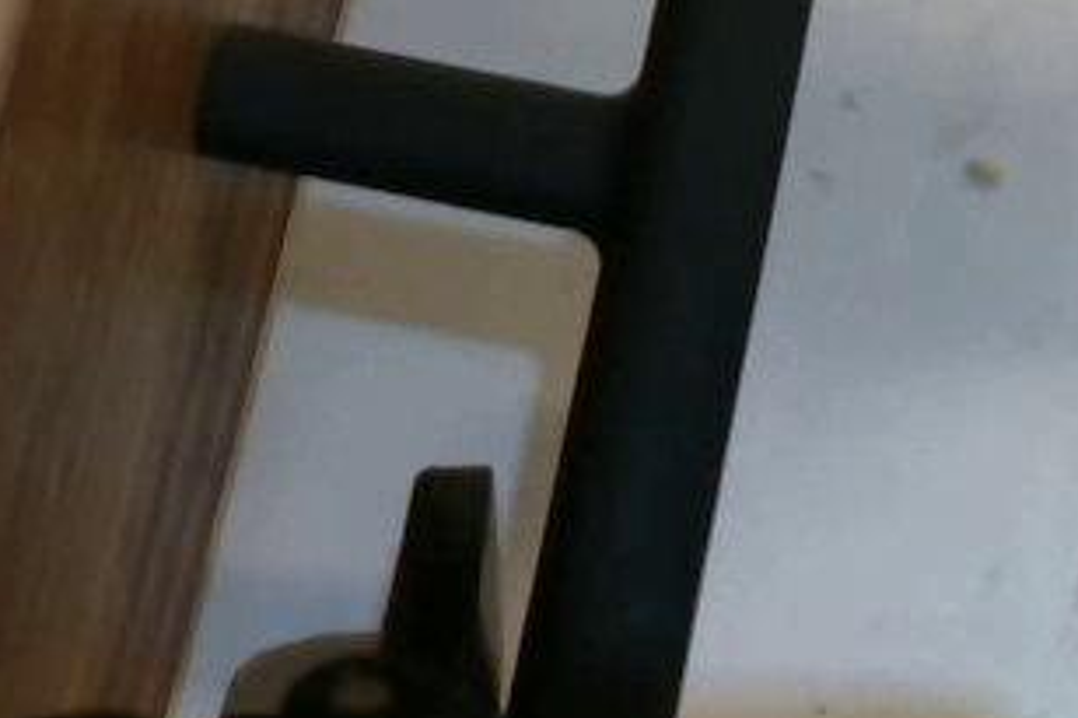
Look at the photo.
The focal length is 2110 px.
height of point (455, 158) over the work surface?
8.7 centimeters
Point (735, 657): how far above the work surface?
0.0 centimeters
